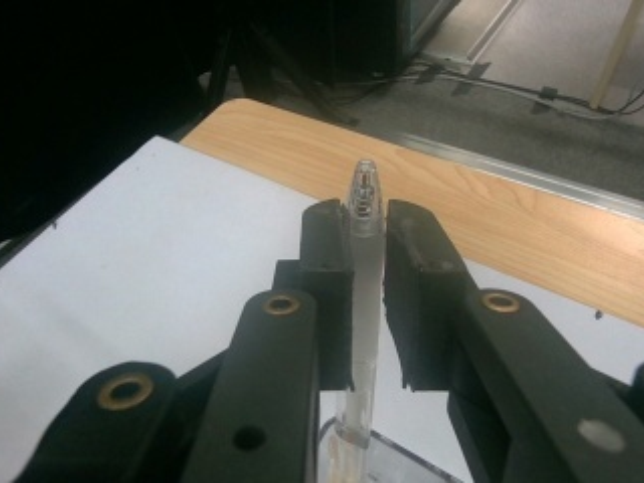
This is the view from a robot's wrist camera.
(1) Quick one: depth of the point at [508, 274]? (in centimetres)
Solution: 31.0
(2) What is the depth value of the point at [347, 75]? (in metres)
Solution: 1.544
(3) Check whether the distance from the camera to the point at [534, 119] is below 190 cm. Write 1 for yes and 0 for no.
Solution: 1
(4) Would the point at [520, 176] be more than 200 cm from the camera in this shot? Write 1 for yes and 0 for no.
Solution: 0
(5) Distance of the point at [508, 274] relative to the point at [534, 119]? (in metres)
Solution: 1.255
